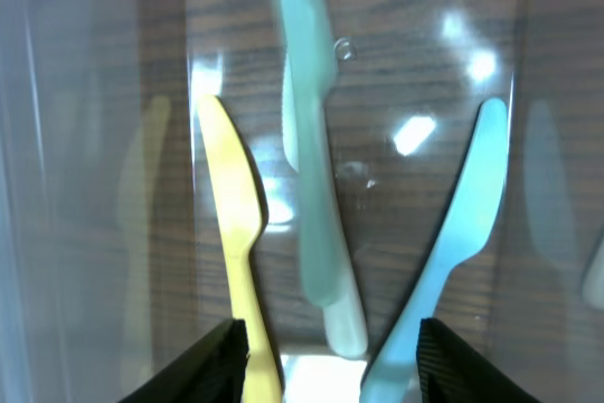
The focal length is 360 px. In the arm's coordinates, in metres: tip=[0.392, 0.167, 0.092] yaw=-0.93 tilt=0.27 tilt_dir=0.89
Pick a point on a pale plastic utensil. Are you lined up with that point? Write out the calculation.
Pale plastic utensil: pixel (470, 218)
Spot straight below the gripper: (340, 236)
Gap right in the image ≈ 0.062 m
Gap up in the image ≈ 0.013 m
Image right, in the arm's axes = (cos(yaw), sin(yaw)) = (cos(-0.93), sin(-0.93)) = (0.598, -0.802)
Image up, in the arm's axes = (-sin(yaw), cos(yaw)) = (0.802, 0.598)
Move = gap right · image right + gap up · image up = 0.062 · (0.598, -0.802) + 0.013 · (0.802, 0.598) = (0.048, -0.042) m
Goal = tip + move = (0.392, 0.167) + (0.048, -0.042) = (0.440, 0.125) m
Length of the move = √(0.048² + (-0.042)²) = 0.064 m
Lined up (within 0.02 m)? 0.064 ≥ 0.02, so no
